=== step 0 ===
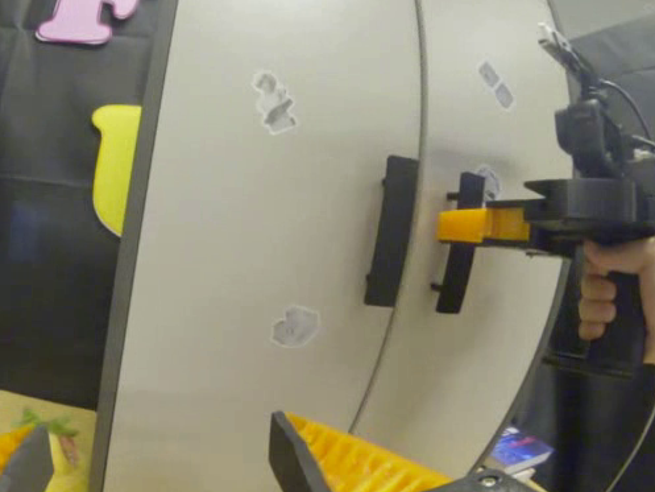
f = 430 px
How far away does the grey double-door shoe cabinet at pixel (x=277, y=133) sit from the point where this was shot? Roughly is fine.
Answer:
37 centimetres
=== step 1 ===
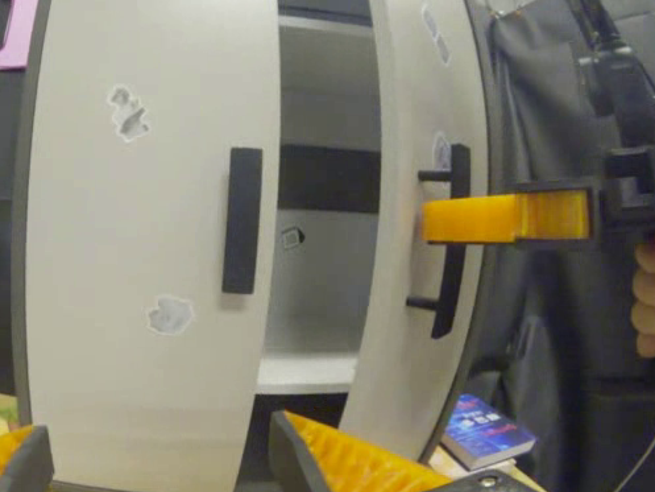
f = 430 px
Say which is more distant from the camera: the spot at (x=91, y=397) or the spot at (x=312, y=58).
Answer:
the spot at (x=312, y=58)
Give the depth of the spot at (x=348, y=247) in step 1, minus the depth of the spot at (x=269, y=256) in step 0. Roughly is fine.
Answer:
38 centimetres
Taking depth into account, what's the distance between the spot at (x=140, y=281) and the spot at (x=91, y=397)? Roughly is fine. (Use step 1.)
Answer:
17 centimetres
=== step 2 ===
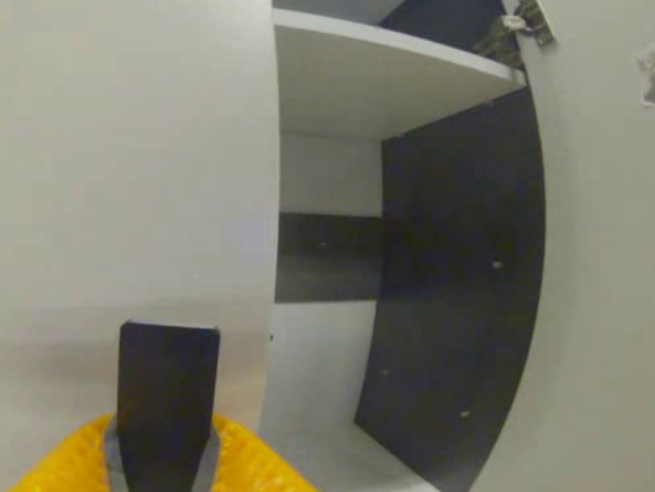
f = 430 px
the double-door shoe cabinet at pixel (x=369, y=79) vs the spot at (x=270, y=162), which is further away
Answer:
the double-door shoe cabinet at pixel (x=369, y=79)
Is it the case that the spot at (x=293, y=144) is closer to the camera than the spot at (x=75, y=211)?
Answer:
no
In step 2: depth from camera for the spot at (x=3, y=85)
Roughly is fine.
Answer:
13 centimetres
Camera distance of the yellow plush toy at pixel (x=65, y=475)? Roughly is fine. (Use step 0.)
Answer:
39 centimetres
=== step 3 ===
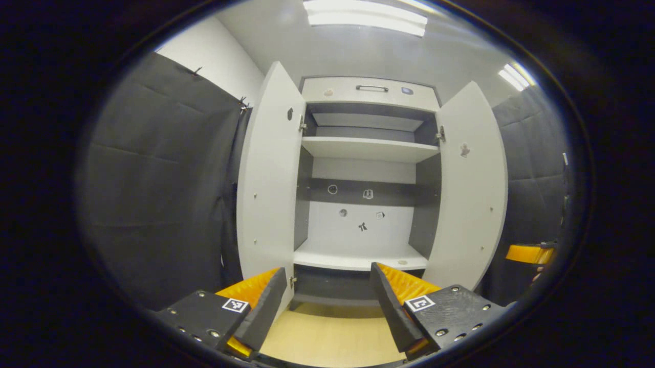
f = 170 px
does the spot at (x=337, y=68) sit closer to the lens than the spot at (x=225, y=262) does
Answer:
no
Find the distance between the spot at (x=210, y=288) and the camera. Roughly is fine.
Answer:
56 centimetres
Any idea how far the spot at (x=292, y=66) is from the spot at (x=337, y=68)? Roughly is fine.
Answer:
39 centimetres
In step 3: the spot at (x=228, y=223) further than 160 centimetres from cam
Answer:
no
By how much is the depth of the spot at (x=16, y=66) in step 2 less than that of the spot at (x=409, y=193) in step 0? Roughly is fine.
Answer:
25 centimetres
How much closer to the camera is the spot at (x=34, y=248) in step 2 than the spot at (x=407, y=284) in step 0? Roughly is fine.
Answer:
28 centimetres
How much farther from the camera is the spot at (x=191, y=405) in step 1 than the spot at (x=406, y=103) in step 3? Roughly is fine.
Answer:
13 centimetres
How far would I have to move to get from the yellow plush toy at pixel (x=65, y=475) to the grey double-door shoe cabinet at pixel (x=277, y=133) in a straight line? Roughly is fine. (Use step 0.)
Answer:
53 centimetres
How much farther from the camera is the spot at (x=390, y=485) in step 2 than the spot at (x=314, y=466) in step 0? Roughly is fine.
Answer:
31 centimetres
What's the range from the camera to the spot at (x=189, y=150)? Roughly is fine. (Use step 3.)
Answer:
58 centimetres
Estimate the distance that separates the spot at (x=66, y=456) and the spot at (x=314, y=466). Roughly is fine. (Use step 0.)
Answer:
50 centimetres
